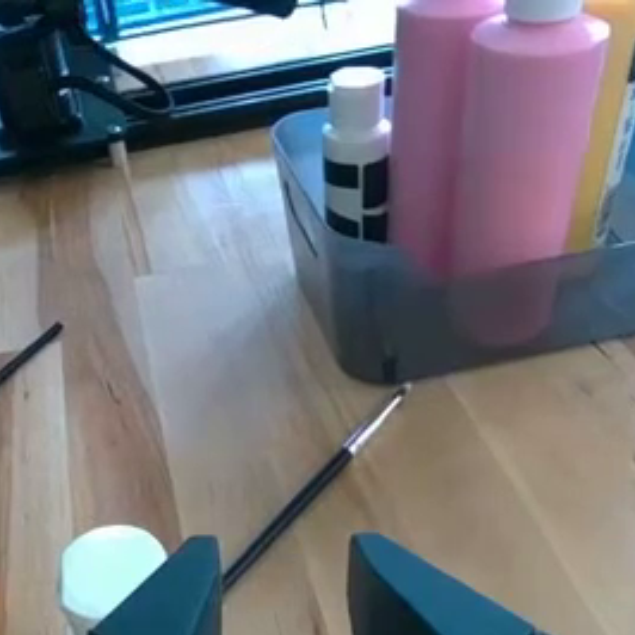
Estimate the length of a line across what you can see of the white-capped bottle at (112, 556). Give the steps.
Physical span: about 2.7 cm
Edge pixels: (60, 605), (144, 528)
Span in the image = sqrt((144 - 60)^2 + (605 - 528)^2) = 114 px
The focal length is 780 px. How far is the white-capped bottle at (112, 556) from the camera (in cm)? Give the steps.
Depth = focal length * physical span / span in the image = 780 * 2.7 / 114 = 18.5 cm
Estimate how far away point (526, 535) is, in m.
0.29
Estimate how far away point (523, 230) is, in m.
0.33
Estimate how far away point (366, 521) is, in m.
0.31
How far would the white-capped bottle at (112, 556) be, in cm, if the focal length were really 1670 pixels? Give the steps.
Depth = focal length * physical span / span in the image = 1670 * 2.7 / 114 = 39.6 cm
